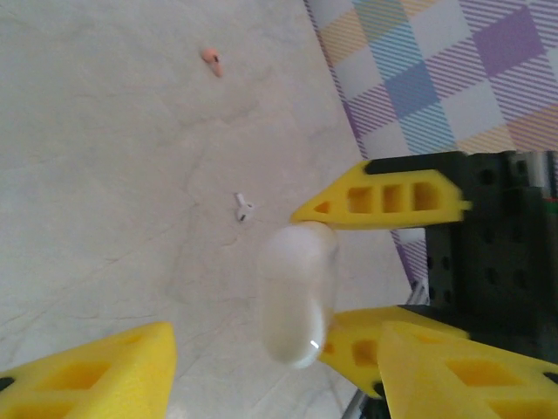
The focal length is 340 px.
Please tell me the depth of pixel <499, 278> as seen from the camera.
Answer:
It's about 13.2 centimetres away.
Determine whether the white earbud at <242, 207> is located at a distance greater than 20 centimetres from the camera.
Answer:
yep
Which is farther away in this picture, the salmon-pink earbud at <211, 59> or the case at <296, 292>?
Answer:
I'd go with the salmon-pink earbud.
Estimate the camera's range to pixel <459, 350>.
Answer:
7.4 centimetres, roughly.
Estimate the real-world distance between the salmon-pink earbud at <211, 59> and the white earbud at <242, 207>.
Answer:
Just about 17.6 centimetres.
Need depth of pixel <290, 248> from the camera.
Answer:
About 10.0 centimetres.
